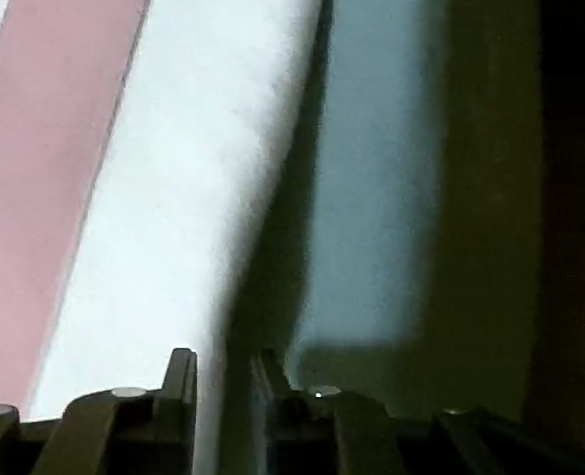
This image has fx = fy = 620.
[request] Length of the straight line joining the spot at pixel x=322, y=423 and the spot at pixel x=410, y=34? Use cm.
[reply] Around 15 centimeters.
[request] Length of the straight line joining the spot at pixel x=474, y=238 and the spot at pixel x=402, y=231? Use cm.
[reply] Around 3 centimeters.
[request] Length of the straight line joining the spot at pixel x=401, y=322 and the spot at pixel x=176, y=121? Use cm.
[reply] Around 11 centimeters.
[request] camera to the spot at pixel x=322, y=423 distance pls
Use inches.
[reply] 4 inches, roughly.
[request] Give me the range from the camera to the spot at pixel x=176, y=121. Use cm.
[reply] Around 22 centimeters.
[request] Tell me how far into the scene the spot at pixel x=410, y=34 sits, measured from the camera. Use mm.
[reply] 201 millimeters from the camera.
